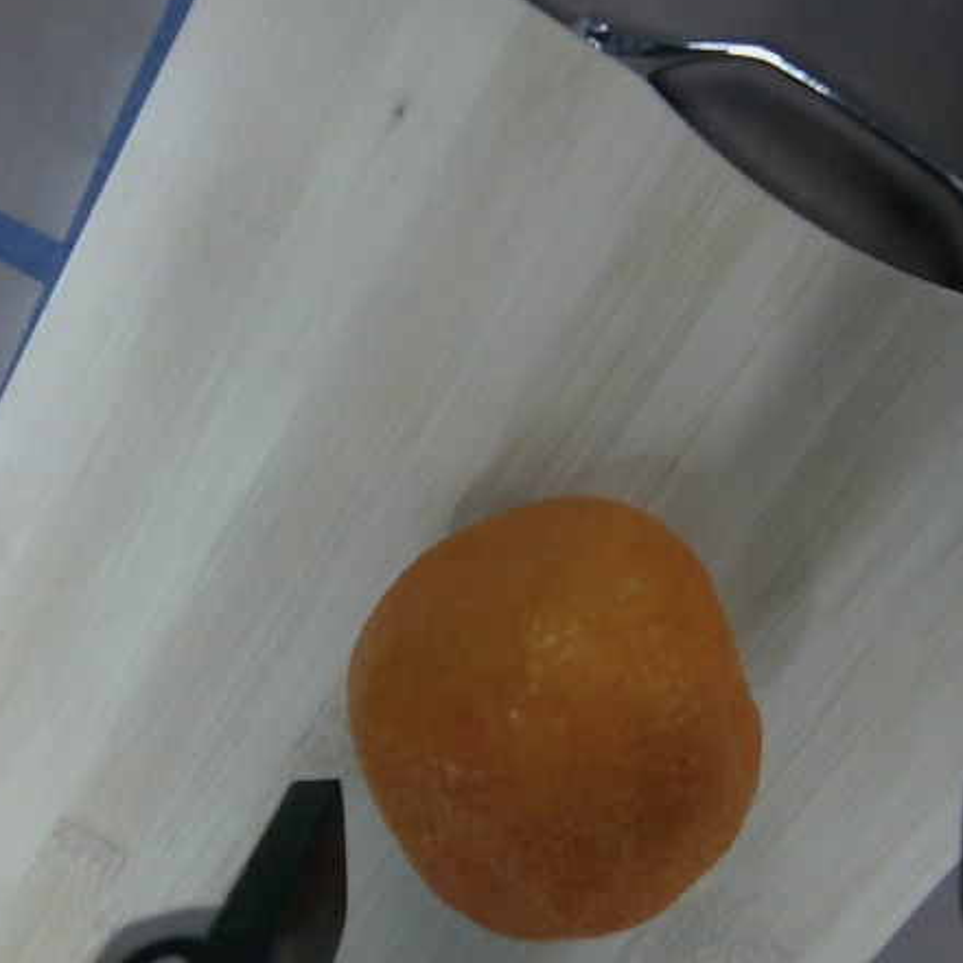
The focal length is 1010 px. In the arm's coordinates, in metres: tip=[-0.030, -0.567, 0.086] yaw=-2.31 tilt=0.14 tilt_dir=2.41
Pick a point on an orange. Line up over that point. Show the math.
Orange: at (557, 718)
Spot straight below the gripper: (645, 805)
Gap right in the image ≈ -0.013 m
Gap up in the image ≈ 0.015 m
Image right, in the arm's axes = (cos(yaw), sin(yaw)) = (cos(-2.31), sin(-2.31)) = (-0.674, -0.739)
Image up, in the arm's axes = (-sin(yaw), cos(yaw)) = (0.739, -0.674)
Move = gap right × image right + gap up × image up = -0.013 × (-0.674, -0.739) + 0.015 × (0.739, -0.674) = (0.020, -0.001) m
Goal = tip + move = (-0.030, -0.567) + (0.020, -0.001) = (-0.010, -0.568) m
Distance to move = √(0.020² + (-0.001)²) = 0.02002 m
Already lined up (within 0.02 m)? 0.02002 ≥ 0.02, so no
